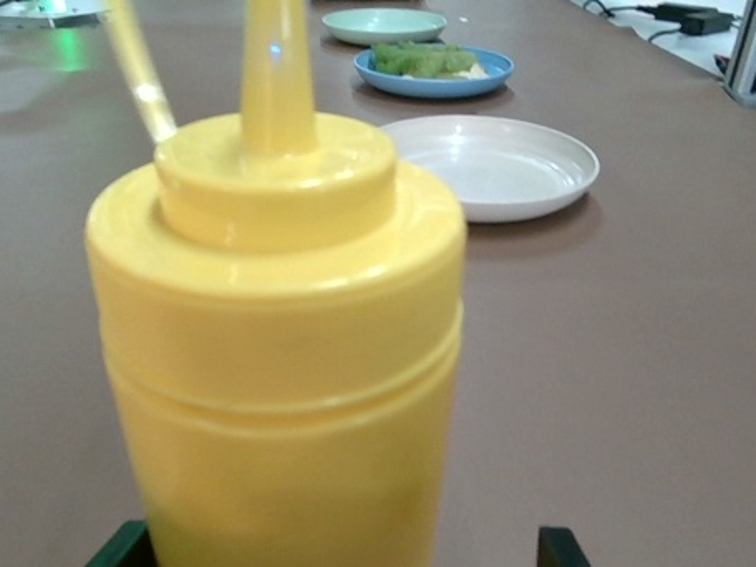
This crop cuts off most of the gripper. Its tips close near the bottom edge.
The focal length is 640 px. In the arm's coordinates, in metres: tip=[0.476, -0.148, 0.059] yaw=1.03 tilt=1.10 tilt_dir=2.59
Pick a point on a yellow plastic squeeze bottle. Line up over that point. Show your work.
Yellow plastic squeeze bottle: pixel (277, 264)
Going straight down, the gripper lands at: (354, 541)
Error right in the image ≈ -0.007 m
Error up in the image ≈ -0.024 m, after correcting for the viewing angle (in raw pixels, the point is above the landing spot)
Image right, in the arm's axes = (cos(yaw), sin(yaw)) = (cos(1.03), sin(1.03)) = (0.515, 0.857)
Image up, in the arm's axes = (-sin(yaw), cos(yaw)) = (-0.857, 0.515)
Move = error right × image right + error up × image up = -0.007 × (0.515, 0.857) + (-0.024) × (-0.857, 0.515) = (0.017, -0.018) m
Goal = tip + move = (0.476, -0.148) + (0.017, -0.018) = (0.493, -0.166) m
Length of the move = √(0.017² + (-0.018)²) = 0.025 m
Already lined up (within 0.02 m)? 0.025 ≥ 0.02, so no
